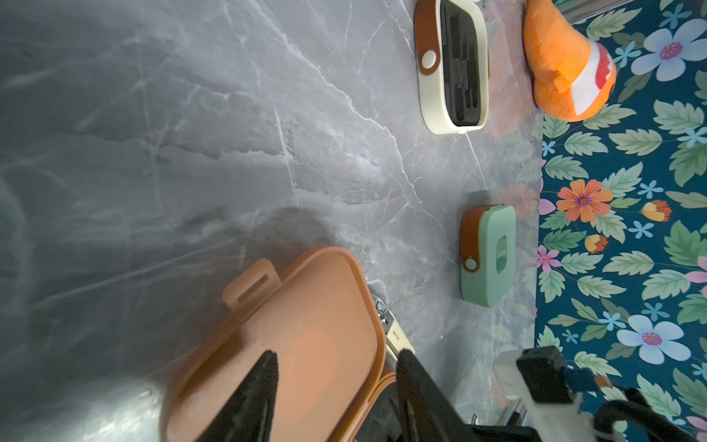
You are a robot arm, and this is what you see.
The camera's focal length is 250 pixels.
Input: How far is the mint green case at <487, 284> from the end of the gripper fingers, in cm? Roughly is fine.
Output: approximately 24 centimetres
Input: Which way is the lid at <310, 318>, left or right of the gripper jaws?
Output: left
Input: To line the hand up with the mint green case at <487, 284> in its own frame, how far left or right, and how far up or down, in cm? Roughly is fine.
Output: right 16 centimetres and down 9 centimetres
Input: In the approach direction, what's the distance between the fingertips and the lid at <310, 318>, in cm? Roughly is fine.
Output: approximately 3 centimetres
